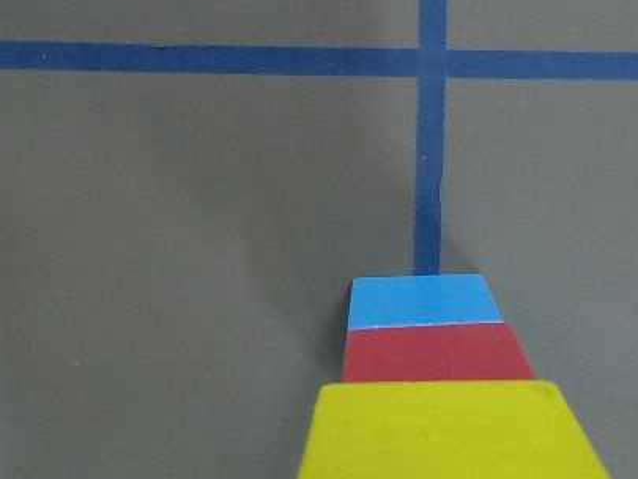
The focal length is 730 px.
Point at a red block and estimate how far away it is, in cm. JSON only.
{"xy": [438, 352], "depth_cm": 20.2}
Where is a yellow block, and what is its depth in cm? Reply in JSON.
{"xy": [402, 454], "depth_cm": 13.3}
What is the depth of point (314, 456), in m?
0.133
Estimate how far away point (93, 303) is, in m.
0.270
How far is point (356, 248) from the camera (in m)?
0.268
